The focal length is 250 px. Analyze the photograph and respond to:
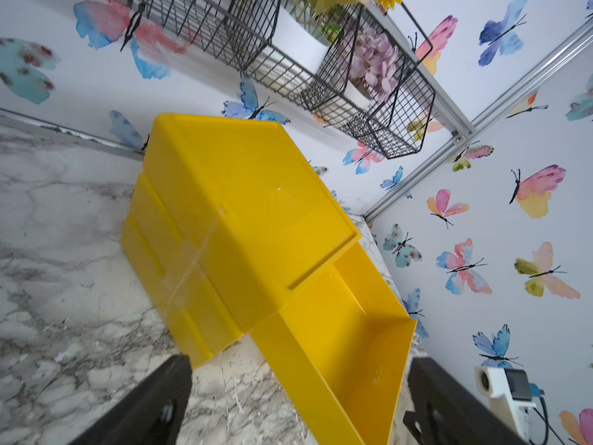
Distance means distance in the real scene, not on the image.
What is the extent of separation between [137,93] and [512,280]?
909mm

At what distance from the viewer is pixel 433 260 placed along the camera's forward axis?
782mm

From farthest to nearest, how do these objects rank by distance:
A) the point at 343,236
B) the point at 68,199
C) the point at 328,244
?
the point at 68,199 > the point at 343,236 > the point at 328,244

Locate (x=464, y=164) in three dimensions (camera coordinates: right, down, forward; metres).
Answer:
(0.510, -0.164, 0.754)

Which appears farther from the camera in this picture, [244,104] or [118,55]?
[244,104]

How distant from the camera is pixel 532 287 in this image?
598 mm

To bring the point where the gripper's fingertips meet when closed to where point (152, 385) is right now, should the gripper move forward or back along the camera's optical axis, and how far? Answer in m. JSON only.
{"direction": "back", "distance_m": 0.019}

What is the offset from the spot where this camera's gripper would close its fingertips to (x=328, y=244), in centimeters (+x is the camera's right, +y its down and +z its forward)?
(3.7, -2.8, 19.6)

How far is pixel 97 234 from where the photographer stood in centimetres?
35.4

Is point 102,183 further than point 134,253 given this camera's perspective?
Yes

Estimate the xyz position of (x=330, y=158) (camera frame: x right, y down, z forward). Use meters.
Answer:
(0.095, -0.163, 0.682)

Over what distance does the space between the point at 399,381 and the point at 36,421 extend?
0.357 m

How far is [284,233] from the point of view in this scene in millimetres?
252

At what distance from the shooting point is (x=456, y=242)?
740mm

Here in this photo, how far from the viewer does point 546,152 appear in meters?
0.616

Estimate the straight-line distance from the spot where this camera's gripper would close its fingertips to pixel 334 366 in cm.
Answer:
22.4

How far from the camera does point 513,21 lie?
0.525 meters

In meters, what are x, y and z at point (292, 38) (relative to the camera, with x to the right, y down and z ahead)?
(-0.004, -0.188, 0.275)

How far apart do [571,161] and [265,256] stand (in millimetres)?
779

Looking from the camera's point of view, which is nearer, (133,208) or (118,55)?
(133,208)

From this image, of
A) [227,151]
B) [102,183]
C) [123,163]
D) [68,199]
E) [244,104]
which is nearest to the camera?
[227,151]

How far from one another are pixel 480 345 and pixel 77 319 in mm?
860

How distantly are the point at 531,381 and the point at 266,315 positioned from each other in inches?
29.14

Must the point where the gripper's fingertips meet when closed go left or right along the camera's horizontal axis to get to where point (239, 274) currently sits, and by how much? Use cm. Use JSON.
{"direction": "left", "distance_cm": 5.1}

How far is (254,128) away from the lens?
32.3cm

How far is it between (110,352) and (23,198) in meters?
0.219

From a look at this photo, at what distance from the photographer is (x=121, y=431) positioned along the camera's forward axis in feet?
0.197
